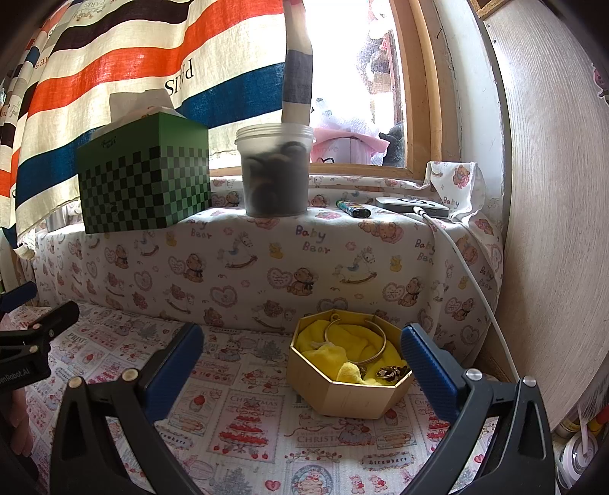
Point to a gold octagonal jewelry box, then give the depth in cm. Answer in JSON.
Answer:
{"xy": [348, 388], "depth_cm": 14.8}

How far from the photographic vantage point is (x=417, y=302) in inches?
10.38

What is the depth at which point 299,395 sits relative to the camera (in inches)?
7.50

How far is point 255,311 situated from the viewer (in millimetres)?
282

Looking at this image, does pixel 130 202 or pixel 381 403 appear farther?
pixel 130 202

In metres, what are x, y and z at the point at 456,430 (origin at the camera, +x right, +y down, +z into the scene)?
(0.040, 0.046, 0.038)

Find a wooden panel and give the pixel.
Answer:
(552,229)

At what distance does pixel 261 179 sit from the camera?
24.8cm

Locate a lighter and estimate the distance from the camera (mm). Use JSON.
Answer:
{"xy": [351, 208], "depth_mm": 261}

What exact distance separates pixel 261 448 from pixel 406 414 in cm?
13.0

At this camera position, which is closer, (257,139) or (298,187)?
(257,139)

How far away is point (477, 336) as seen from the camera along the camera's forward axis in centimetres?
25.3

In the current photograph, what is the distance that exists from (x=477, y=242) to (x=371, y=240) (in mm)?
137

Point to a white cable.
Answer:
[454, 248]

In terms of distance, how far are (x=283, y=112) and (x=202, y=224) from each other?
0.526 ft

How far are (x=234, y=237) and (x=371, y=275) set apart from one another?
0.515ft

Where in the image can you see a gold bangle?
(357, 340)

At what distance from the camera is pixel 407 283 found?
0.837 feet

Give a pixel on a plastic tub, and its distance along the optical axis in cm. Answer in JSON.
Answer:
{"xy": [275, 171], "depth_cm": 24.4}

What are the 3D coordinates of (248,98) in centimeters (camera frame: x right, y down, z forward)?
(-7.2, -20.7, 24.8)

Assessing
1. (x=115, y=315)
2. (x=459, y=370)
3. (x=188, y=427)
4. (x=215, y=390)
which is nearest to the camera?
(x=459, y=370)

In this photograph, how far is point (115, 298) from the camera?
0.294 metres

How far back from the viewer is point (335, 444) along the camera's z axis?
136 mm
